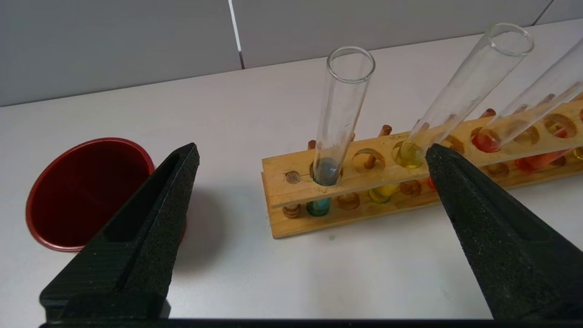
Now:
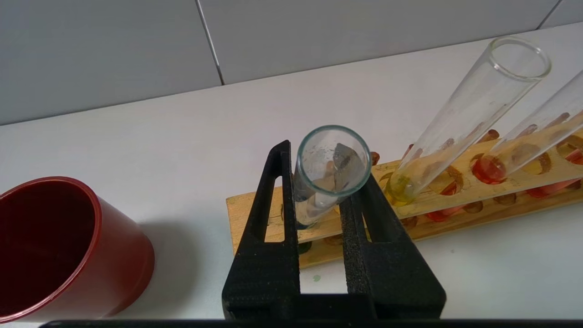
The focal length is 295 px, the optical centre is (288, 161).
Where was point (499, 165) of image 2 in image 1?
[495, 137]
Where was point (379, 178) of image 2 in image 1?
[392, 146]
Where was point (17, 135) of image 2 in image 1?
[56, 108]
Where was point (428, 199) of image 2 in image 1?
hidden
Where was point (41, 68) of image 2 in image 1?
[83, 47]
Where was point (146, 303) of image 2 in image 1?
[180, 256]
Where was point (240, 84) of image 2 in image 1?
[261, 68]
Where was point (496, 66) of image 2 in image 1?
[493, 45]
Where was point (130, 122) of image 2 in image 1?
[160, 100]
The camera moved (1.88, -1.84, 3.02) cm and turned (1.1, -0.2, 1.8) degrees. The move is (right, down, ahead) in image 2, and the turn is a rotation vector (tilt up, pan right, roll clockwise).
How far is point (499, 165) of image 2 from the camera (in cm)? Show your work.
In image 1: (495, 137)
Lens distortion: small
Corrected for the turn = (495, 137) rotated by (-1.1, 0.2, -1.8) degrees = (495, 136)
Disparity in y = 136 - 165 = -29 px
Pixels from centre = 136 - 161 = -25 px
Depth = (focal length × move down - pixels from centre × move ahead) / disparity = (295 × (-1.84) - (-25) × 3.02) / (-29) = (-542.8 - (-75.5)) / (-29) = -467.3 / (-29) = 16.1 cm
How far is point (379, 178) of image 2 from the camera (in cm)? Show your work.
In image 1: (392, 146)
Lens distortion: small
Corrected for the turn = (392, 146) rotated by (-1.1, 0.2, -1.8) degrees = (393, 148)
Disparity in y = 148 - 178 = -30 px
Pixels from centre = 148 - 161 = -13 px
Depth = (focal length × move down - pixels from centre × move ahead) / disparity = (295 × (-1.84) - (-13) × 3.02) / (-30) = (-542.8 - (-39.26)) / (-30) = -503.54 / (-30) = 16.8 cm
